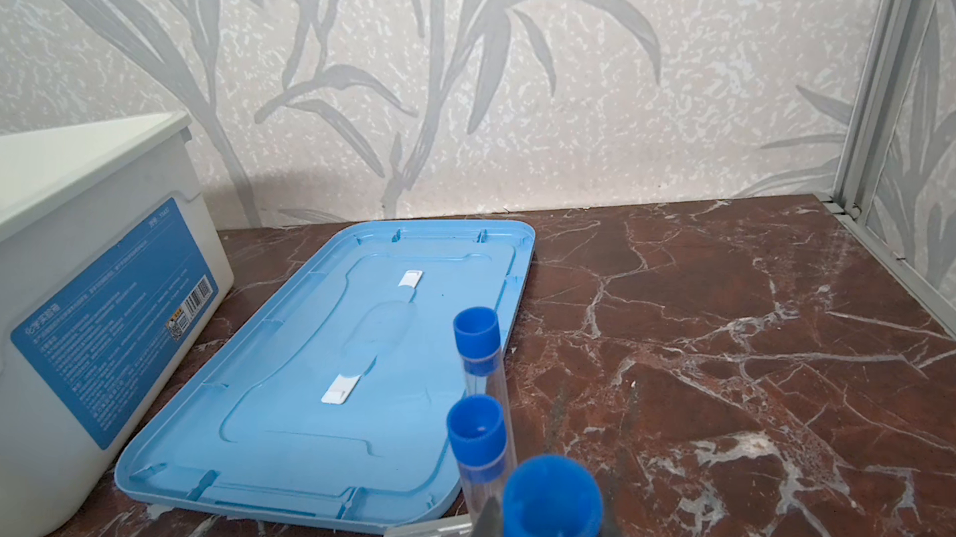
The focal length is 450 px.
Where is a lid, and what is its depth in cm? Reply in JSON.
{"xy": [553, 509], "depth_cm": 7.7}
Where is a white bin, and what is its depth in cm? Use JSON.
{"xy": [71, 269], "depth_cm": 30.3}
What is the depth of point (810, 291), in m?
0.405
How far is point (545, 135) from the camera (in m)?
0.579
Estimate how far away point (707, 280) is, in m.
0.431
